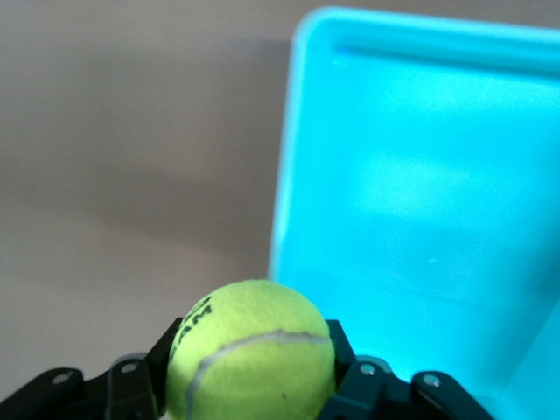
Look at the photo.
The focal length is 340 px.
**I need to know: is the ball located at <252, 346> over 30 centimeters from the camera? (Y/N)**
N.

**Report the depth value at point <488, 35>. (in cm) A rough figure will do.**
Approximately 19 centimeters.

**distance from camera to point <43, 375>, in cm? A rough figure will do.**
Approximately 11 centimeters.

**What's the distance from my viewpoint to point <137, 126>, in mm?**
Approximately 273 millimeters.

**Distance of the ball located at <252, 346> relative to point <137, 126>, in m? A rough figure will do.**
Approximately 0.23 meters.

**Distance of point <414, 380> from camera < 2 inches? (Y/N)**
N.

